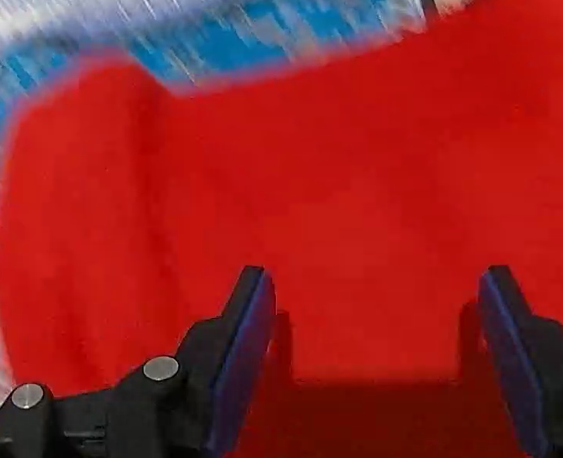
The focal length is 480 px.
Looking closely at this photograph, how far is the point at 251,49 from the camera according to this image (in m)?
0.242

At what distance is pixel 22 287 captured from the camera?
18.4cm

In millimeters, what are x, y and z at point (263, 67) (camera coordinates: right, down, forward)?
(-11, -83, 237)

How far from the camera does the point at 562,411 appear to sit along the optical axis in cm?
6.8

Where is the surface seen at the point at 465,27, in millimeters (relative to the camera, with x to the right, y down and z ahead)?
(88, -98, 205)

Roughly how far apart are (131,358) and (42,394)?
0.282 feet

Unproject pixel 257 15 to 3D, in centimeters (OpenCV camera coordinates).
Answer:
(-1.7, -11.5, 24.2)

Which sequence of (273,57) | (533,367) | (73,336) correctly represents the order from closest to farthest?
1. (533,367)
2. (73,336)
3. (273,57)

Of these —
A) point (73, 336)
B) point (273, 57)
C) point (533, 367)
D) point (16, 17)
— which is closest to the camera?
point (533, 367)

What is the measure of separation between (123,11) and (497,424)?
292 mm

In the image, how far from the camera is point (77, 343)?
0.172 meters

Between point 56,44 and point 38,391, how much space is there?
0.243 m

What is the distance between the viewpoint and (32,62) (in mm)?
250

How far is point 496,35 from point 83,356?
0.750 ft

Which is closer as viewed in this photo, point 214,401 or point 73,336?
point 214,401

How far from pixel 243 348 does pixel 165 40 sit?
8.44 inches

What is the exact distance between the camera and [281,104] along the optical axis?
0.211 metres

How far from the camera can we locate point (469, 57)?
0.196 meters

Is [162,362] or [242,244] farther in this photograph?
[242,244]

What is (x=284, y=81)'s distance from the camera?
22.0 cm

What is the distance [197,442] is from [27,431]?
0.106 feet

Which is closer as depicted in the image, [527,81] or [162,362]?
[162,362]

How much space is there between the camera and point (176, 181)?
198mm
